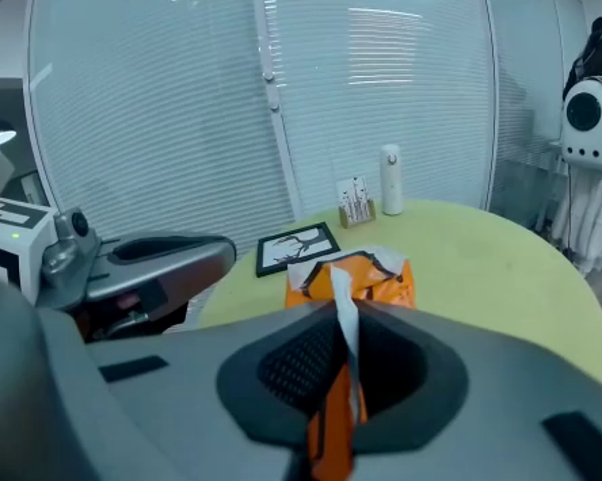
**I'd like the distance from the camera to the spot at (259, 232).**
around 80.3 centimeters

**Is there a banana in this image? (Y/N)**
N

**Where in the image can you see any box?**
(374, 279)

